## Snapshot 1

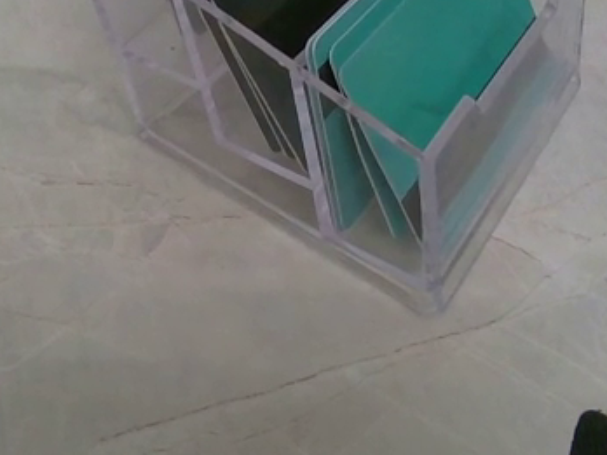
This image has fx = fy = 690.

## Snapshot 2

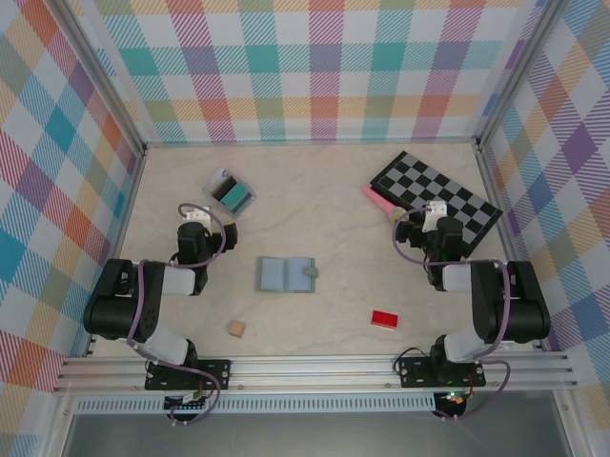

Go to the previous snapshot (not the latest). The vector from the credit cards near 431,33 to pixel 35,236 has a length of 111 mm.
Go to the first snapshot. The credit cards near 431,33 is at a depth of 168 mm.
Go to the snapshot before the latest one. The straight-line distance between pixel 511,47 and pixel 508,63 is 24 mm.
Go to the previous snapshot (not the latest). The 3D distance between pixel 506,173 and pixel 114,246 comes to 110 mm.
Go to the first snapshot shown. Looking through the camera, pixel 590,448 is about 94 mm away.
